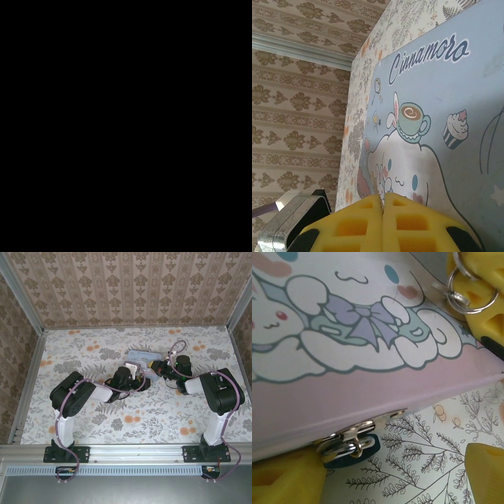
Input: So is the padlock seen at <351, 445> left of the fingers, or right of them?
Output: Left.
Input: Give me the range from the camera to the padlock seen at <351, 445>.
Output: 7.6 cm.
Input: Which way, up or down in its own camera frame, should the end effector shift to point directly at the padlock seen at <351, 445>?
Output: Up.
